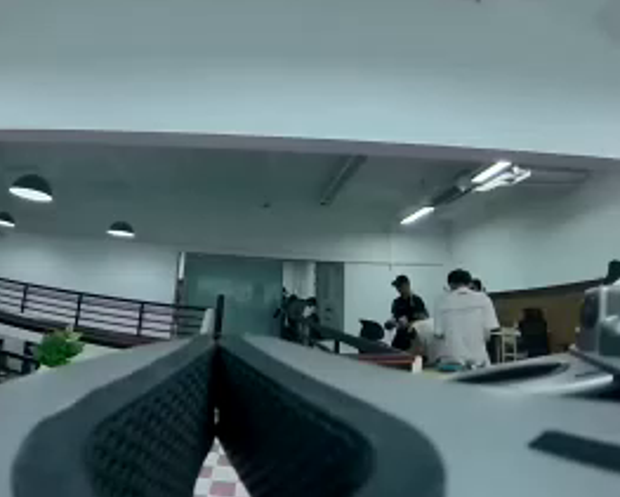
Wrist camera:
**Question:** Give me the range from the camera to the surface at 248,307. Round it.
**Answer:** approximately 7.7 m

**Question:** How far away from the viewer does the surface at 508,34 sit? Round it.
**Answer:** approximately 2.4 m

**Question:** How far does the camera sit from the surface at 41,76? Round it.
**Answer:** approximately 1.8 m

